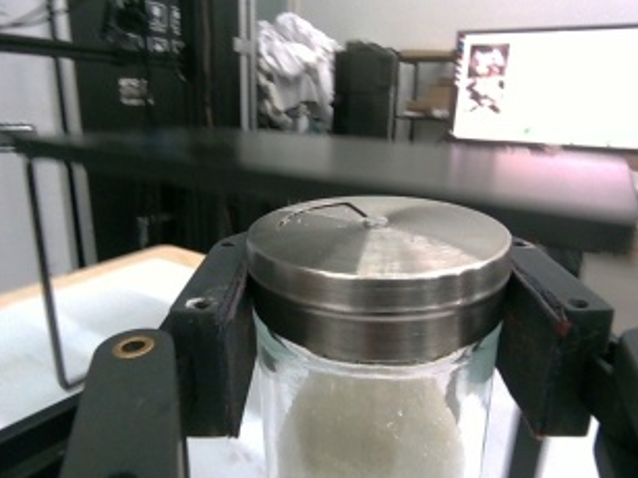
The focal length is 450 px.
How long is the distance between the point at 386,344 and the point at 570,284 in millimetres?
35

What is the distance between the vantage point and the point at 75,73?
177.5 cm

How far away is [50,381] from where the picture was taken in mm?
409

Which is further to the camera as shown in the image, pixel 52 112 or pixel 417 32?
pixel 417 32

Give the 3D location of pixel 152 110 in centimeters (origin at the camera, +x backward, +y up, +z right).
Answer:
(-205.6, 58.4, -75.7)

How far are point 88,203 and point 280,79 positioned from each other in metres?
1.38

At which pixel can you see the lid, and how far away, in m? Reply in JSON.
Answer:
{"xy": [380, 249], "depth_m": 0.080}

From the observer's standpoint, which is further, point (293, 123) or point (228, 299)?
point (293, 123)

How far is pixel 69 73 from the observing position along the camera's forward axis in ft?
5.79

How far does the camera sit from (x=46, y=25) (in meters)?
1.69

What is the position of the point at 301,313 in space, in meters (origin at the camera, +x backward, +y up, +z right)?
(-0.075, -0.012, -0.003)

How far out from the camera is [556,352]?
0.232 ft

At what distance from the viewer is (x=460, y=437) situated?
0.08 metres

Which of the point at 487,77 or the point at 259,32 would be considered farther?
the point at 259,32

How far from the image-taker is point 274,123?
2.71 meters

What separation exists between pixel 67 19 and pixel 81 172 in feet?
1.92

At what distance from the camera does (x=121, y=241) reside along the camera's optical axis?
2064 mm

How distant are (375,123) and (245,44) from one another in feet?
2.79

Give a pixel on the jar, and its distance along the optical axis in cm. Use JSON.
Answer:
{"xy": [369, 416], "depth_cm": 7.5}
